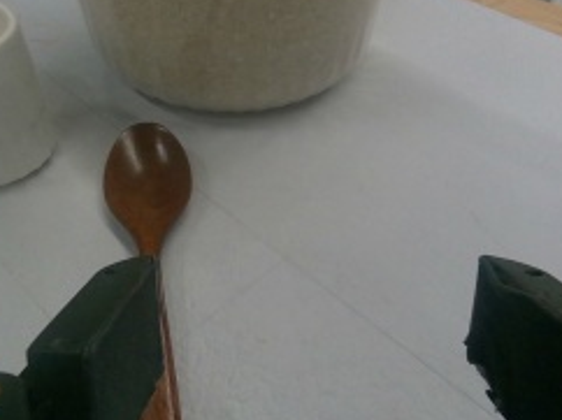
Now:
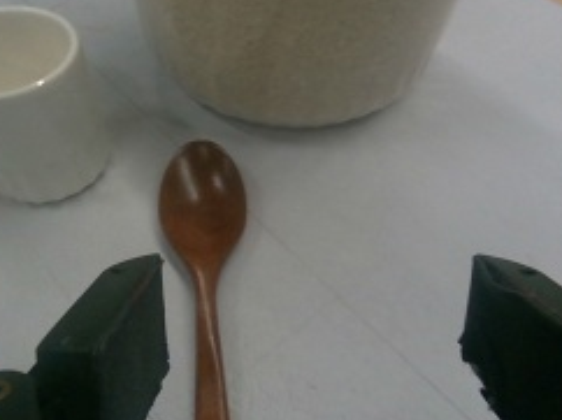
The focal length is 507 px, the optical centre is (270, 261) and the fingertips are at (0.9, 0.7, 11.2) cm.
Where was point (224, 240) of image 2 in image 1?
[169, 210]
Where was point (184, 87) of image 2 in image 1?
[129, 79]
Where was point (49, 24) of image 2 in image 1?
out of view
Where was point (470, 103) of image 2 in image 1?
[408, 87]
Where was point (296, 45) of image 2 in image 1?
[228, 19]
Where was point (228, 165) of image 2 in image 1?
[173, 142]
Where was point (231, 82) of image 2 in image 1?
[171, 64]
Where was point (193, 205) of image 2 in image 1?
[138, 179]
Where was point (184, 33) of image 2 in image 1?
[123, 18]
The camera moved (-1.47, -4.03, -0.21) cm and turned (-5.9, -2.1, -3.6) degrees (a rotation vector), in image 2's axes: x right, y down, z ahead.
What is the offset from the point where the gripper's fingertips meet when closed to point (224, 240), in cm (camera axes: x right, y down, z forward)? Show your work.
Match in image 1: (169, 210)
Lens distortion: small
Without the rotation = (169, 210) rotated by (5.9, 2.1, 3.6) degrees = (192, 151)
Shift in y = 151 - 240 = -89 px
Pixels from centre = 151 - 261 = -110 px
Depth = (focal length * move down - pixels from centre * move ahead) / shift = (507 * (-4.03) - (-110) * (-0.21)) / (-89) = (-2043.21 - 23.1) / (-89) = -2066.31 / (-89) = 23.2 cm
Right of the camera = (x - centre x) * depth / focal length = (224 - 270) * 23.2 / 507 = -2.1 cm
Down from the camera = (y - centre y) * depth / focal length = (240 - 261) * 23.2 / 507 = -1.0 cm
From the fingertips = (right, down, depth) - fingertips = (-2.1, -1.0, 23.2) - (0.9, 0.7, 11.2) = (-3.0, -1.7, 12.0) cm
Between the fingers? no
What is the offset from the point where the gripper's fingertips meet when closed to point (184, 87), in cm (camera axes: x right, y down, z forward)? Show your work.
Match in image 1: (129, 79)
Lens distortion: small
Without the rotation = (129, 79) rotated by (5.9, 2.1, 3.6) degrees = (157, 11)
Shift in y = 11 - 87 = -76 px
Pixels from centre = 11 - 261 = -250 px
Depth = (focal length * move down - pixels from centre * move ahead) / shift = (507 * (-4.03) - (-250) * (-0.21)) / (-76) = (-2043.21 - 52.5) / (-76) = -2095.71 / (-76) = 27.6 cm
Right of the camera = (x - centre x) * depth / focal length = (184 - 270) * 27.6 / 507 = -4.7 cm
Down from the camera = (y - centre y) * depth / focal length = (87 - 261) * 27.6 / 507 = -9.5 cm
From the fingertips = (right, down, depth) - fingertips = (-4.7, -9.5, 27.6) - (0.9, 0.7, 11.2) = (-5.6, -10.2, 16.4) cm
Between the fingers? no
